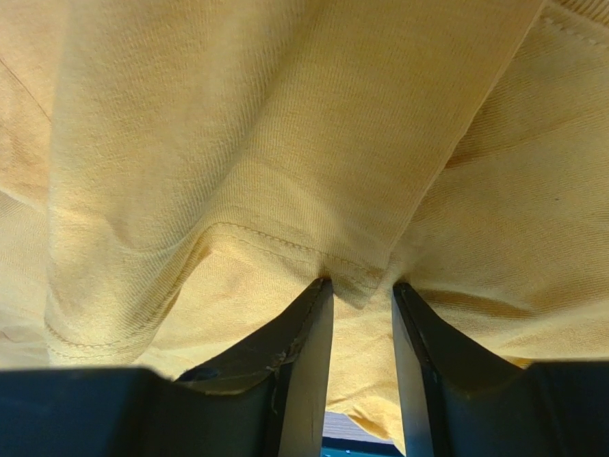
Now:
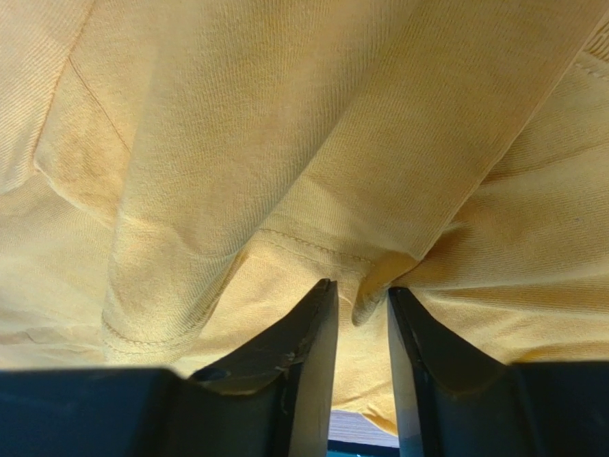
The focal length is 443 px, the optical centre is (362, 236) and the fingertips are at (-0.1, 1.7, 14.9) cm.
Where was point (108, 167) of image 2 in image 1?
[43, 155]
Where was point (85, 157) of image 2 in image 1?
[14, 143]
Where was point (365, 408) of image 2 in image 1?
[350, 410]
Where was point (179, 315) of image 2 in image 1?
[121, 316]
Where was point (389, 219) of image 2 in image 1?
[354, 206]
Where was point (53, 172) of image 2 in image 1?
out of view
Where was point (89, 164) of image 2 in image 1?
[20, 151]
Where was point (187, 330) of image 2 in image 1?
[135, 331]
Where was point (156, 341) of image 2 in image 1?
[100, 343]
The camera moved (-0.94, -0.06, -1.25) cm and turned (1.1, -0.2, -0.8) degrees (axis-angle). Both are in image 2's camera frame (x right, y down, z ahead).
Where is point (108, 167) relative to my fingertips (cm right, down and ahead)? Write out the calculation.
Same point in image 1: (43, 155)
Lens distortion: small
Without the rotation = (43, 155) rotated by (-1.1, 0.2, 0.8) degrees = (48, 160)
Shift in x = 48 - 108 = -60 px
Pixels from centre = 48 - 362 = -314 px
Depth = (focal length · move right - pixels from centre · move ahead) / shift = (443 · (-0.94) - (-314) · (-1.25)) / (-60) = (-416.42 - 392.5) / (-60) = -808.92 / (-60) = 13.5 cm
Right of the camera = (x - centre x) · depth / focal length = (108 - 362) · 13.5 / 443 = -7.7 cm
Down from the camera = (y - centre y) · depth / focal length = (167 - 236) · 13.5 / 443 = -2.1 cm
From the fingertips = (right, down, depth) - fingertips = (-7.7, -2.1, 13.5) - (-0.1, 1.7, 14.9) = (-7.6, -3.8, -1.4) cm
Is that point where the fingertips would close? no
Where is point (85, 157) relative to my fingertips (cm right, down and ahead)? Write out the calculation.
Same point in image 1: (14, 143)
Lens distortion: small
Without the rotation = (14, 143) rotated by (-1.1, 0.2, 0.8) degrees = (19, 147)
Shift in x = 19 - 85 = -66 px
Pixels from centre = 19 - 362 = -343 px
Depth = (focal length · move right - pixels from centre · move ahead) / shift = (443 · (-0.94) - (-343) · (-1.25)) / (-66) = (-416.42 - 428.75) / (-66) = -845.17 / (-66) = 12.8 cm
Right of the camera = (x - centre x) · depth / focal length = (85 - 362) · 12.8 / 443 = -8.0 cm
Down from the camera = (y - centre y) · depth / focal length = (157 - 236) · 12.8 / 443 = -2.3 cm
From the fingertips = (right, down, depth) - fingertips = (-8.0, -2.3, 12.8) - (-0.1, 1.7, 14.9) = (-7.9, -4.0, -2.1) cm
Is that point where the fingertips would close? no
